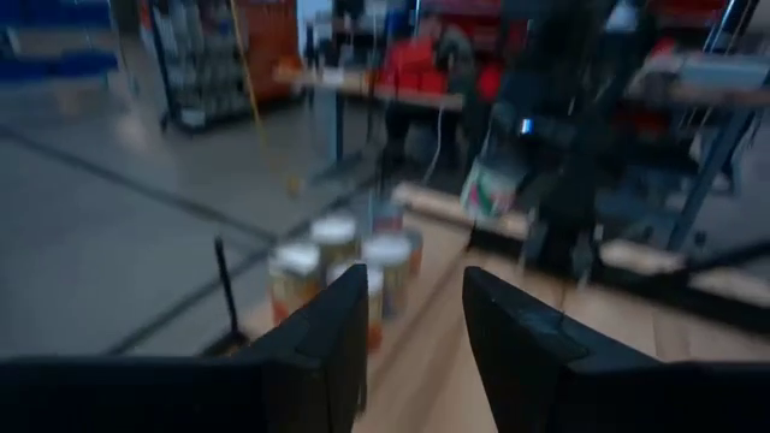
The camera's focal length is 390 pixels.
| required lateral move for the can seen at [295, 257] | left |
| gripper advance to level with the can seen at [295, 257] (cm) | 34.4 |
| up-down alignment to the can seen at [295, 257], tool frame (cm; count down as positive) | 15.4 |
